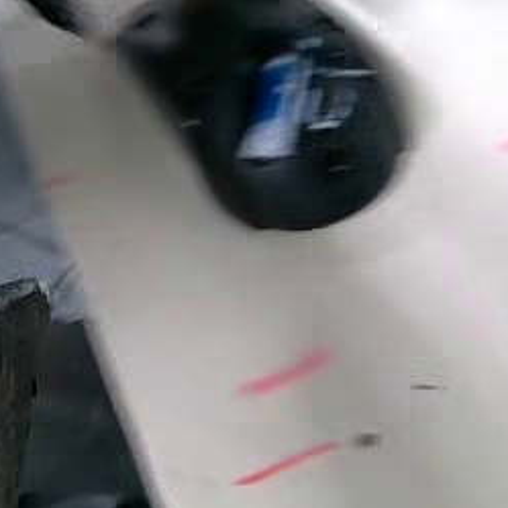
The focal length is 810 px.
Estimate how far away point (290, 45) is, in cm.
21.8
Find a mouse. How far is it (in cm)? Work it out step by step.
Location: (284, 105)
Endpoints: (188, 145), (356, 33)
Size in pixels = √((356 - 188)² + (145 - 33)²) = 202 px
Actual size ≈ 5.6 cm
Depth = focal length · actual size / size in pixels = 810 · 5.6 / 202 = 22.5 cm
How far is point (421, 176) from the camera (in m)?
0.227
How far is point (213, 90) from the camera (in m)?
0.218
